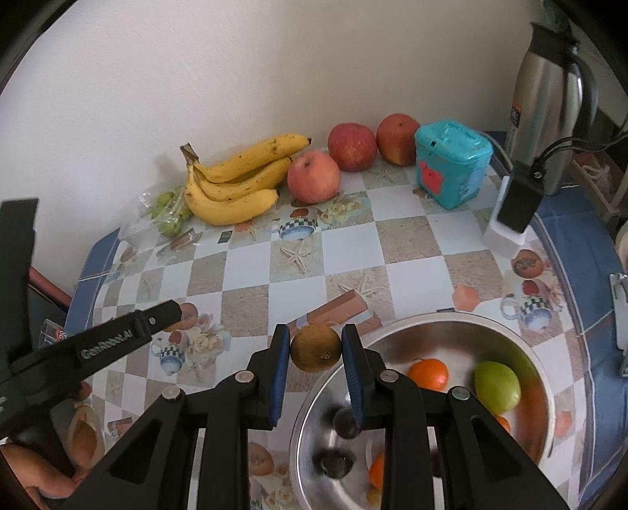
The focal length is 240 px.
Q: Quick one: the teal box @ (x=451, y=173) nearer the lens than the checkered table @ (x=408, y=235)?
A: Yes.
Q: Range to point (x=289, y=83)? (Unit: metres) Just the number.
A: 0.30
Q: What margin of depth does point (x=287, y=82) have over point (x=331, y=341)? (Unit: metres) Just the number.
A: 0.18
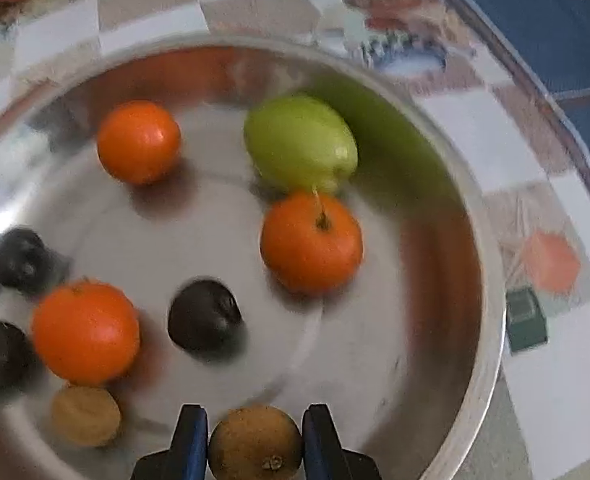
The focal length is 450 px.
Q: Quick one: the green fruit @ (x=299, y=144) nearer the lens than the brown fruit @ (x=254, y=449)?
A: No.
Q: Range to point (x=337, y=127)? (Unit: metres) Just the number.
A: 0.17
Q: What margin of depth does point (x=132, y=111) have over point (x=358, y=469)? (Unit: metres) Just the number.
A: 0.08
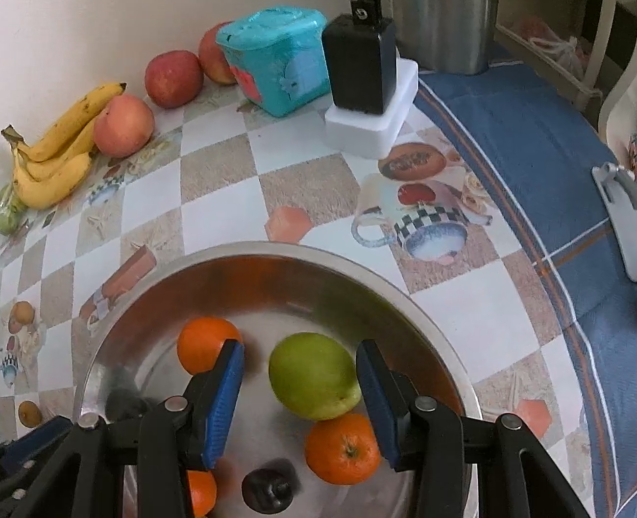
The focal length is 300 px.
Q: Range to the steel bowl @ (x=426, y=321)? (Unit: metres) Just the number.
A: 0.13
